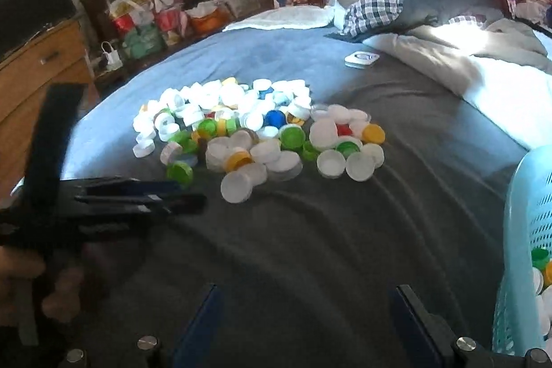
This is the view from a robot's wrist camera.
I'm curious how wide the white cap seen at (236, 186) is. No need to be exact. 3 centimeters
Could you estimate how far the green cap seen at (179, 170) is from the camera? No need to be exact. 28 centimeters
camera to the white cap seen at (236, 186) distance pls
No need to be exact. 27 centimeters
